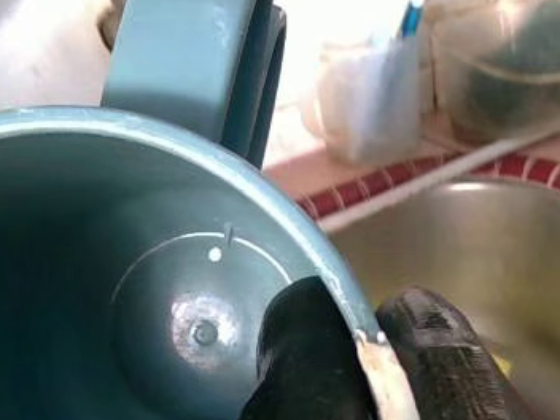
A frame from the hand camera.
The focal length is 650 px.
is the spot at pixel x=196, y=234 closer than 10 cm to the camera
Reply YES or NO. NO
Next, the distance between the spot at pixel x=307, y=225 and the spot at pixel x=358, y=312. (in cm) About 1.1 cm apart.
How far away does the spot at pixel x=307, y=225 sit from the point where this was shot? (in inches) Around 2.7 in.
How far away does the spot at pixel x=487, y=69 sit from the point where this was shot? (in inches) Estimated at 15.5 in.
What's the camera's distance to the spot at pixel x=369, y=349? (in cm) I'd estimate 6.7 cm.
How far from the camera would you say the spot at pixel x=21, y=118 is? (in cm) The camera is 7.2 cm from the spot at pixel x=21, y=118.
